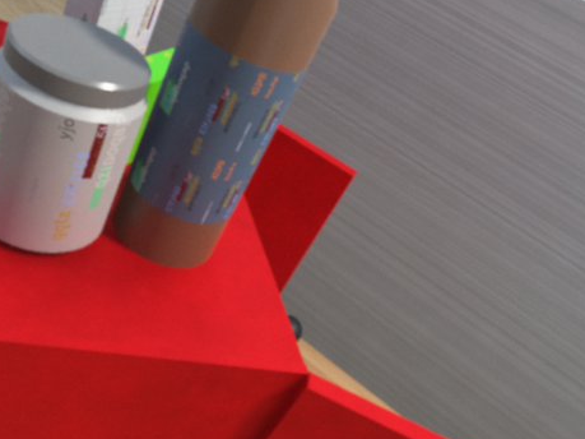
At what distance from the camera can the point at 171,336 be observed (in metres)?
0.355

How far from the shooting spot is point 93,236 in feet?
1.227

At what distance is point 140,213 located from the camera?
0.384 metres

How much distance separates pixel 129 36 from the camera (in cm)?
52.3

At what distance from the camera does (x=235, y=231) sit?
1.546 feet

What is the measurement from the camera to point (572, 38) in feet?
2.836
